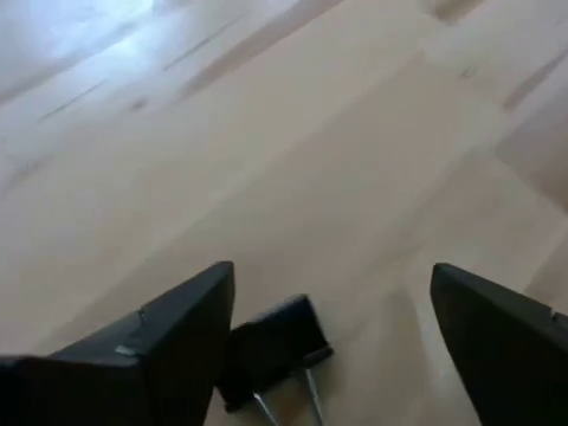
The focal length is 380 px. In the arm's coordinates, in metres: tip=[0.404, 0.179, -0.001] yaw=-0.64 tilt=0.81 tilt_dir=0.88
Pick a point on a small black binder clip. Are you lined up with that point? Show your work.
Small black binder clip: pixel (273, 348)
Spot straight below the gripper: (336, 292)
Error right in the picture ≈ -0.018 m
Error up in the picture ≈ -0.017 m
Picture right, in the arm's axes = (cos(yaw), sin(yaw)) = (cos(-0.64), sin(-0.64)) = (0.802, -0.597)
Picture up, in the arm's axes = (-sin(yaw), cos(yaw)) = (0.597, 0.802)
Move = error right · picture right + error up · picture up = -0.018 · (0.802, -0.597) + (-0.017) · (0.597, 0.802) = (-0.025, -0.003) m
Target = tip + move = (0.404, 0.179) + (-0.025, -0.003) = (0.379, 0.176) m
Distance to move = √((-0.025)² + (-0.003)²) = 0.025 m
Lined up (within 0.02 m)? 0.025 ≥ 0.02, so no
